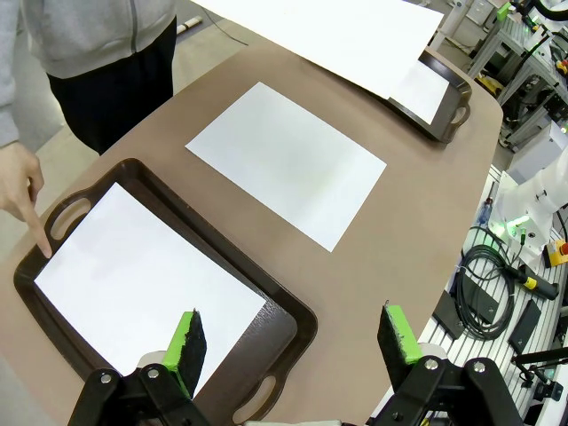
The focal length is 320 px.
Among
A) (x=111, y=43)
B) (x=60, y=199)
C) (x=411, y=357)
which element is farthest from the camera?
(x=111, y=43)

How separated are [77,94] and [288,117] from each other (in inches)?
18.41

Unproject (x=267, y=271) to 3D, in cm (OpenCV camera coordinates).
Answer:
(-2.2, 8.0, 46.3)

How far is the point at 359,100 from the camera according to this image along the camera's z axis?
626 mm

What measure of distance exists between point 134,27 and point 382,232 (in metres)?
0.601

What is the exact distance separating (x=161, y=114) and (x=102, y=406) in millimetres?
548

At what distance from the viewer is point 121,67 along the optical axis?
0.578 metres

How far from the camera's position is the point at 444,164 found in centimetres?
60.4

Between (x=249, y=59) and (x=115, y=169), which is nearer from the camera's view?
(x=115, y=169)

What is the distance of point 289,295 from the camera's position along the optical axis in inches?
16.85

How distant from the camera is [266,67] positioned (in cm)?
62.1

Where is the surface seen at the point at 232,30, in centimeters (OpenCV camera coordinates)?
(-34.7, -126.5, 192.6)

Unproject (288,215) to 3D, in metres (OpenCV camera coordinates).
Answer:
(0.009, -0.001, 0.502)

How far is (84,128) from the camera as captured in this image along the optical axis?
68.4cm

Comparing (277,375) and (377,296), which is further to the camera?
(377,296)

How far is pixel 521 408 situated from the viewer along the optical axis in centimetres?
56.4

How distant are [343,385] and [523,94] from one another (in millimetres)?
2648

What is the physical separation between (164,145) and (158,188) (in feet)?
0.315

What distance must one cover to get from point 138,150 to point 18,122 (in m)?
1.691

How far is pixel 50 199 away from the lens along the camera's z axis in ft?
4.227

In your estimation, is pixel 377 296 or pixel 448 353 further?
pixel 448 353

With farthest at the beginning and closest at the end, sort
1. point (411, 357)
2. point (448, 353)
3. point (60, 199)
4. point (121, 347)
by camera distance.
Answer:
point (448, 353)
point (60, 199)
point (121, 347)
point (411, 357)

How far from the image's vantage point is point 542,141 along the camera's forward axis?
1514 mm
